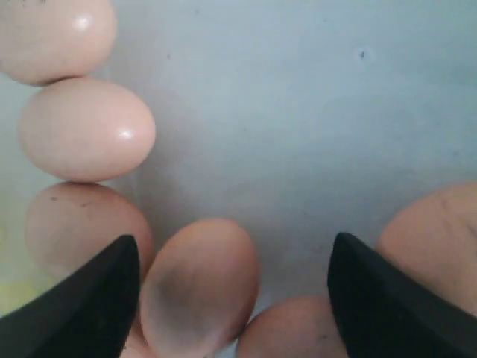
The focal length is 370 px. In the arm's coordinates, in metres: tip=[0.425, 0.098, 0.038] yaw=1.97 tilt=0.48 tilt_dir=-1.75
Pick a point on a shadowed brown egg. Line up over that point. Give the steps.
Shadowed brown egg: at (297, 328)
Spot straight below the gripper: (235, 261)
Offset right in the picture ≈ 0.022 m
Offset up in the picture ≈ -0.014 m
Picture right, in the arm's axes = (cos(yaw), sin(yaw)) = (cos(1.97), sin(1.97)) = (-0.389, 0.921)
Picture up, in the arm's axes = (-sin(yaw), cos(yaw)) = (-0.921, -0.389)
Move = offset right * picture right + offset up * picture up = 0.022 * (-0.389, 0.921) + (-0.014) * (-0.921, -0.389) = (0.004, 0.026) m
Target = tip + move = (0.425, 0.098) + (0.004, 0.026) = (0.429, 0.124) m
Distance to move = sqrt(0.004^2 + 0.026^2) = 0.026 m
Already lined up (within 0.02 m)? 0.026 >= 0.02, so no
